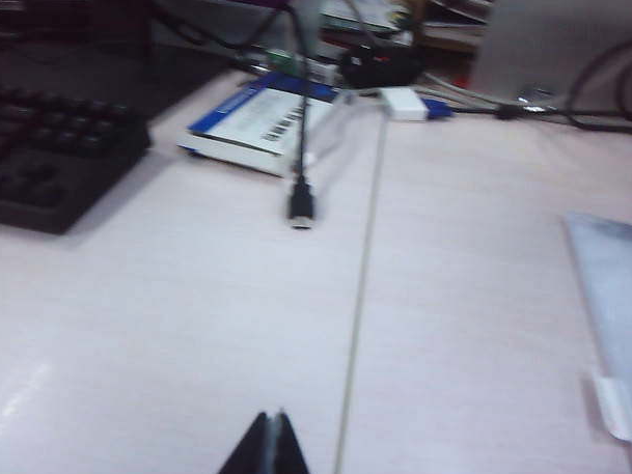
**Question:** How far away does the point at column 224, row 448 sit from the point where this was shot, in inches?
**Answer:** I'd estimate 8.5 in.

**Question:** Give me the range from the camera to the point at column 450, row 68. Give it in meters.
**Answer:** It's 0.640 m away.

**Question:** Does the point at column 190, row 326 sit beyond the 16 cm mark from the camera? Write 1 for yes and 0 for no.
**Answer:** 1

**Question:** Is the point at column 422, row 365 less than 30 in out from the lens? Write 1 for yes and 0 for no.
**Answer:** 1

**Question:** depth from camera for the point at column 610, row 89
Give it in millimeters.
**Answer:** I'd estimate 567 mm.

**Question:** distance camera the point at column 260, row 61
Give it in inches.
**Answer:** Around 23.7 in.

